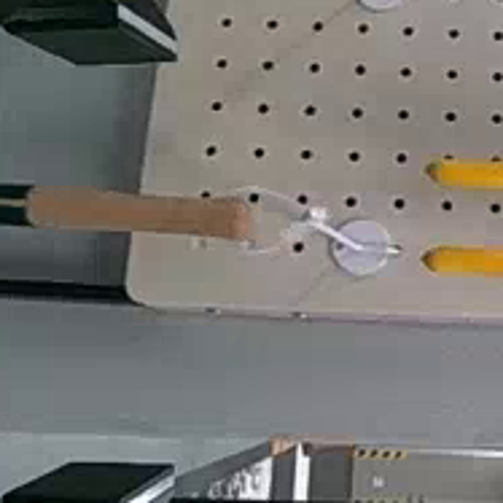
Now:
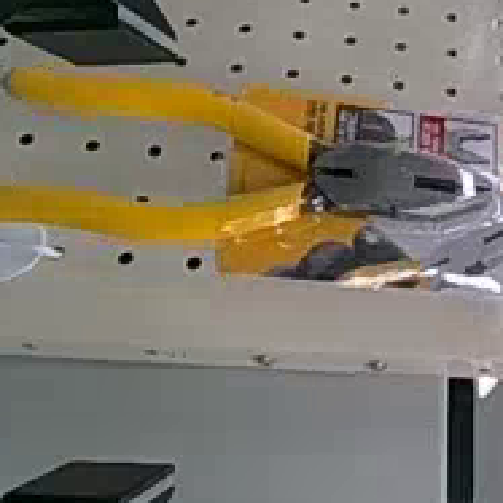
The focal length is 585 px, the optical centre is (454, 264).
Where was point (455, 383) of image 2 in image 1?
out of view
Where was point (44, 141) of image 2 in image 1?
[367, 156]
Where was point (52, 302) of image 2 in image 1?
[402, 288]
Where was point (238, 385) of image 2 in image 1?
out of view
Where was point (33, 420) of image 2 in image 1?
[392, 366]
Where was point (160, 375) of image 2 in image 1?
[470, 333]
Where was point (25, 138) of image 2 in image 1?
[351, 154]
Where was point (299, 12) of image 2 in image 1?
out of view
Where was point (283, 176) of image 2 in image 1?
out of view
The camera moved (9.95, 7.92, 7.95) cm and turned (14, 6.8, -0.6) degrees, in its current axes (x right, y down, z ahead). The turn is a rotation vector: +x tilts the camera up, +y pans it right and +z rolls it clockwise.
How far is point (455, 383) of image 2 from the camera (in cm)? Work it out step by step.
In image 1: out of view, so can't triangulate
Estimated depth ≈ 29.2 cm
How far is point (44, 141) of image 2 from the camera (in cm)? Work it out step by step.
In image 1: (367, 156)
Lens distortion: too large to triangulate
Estimated depth ≈ 27.4 cm
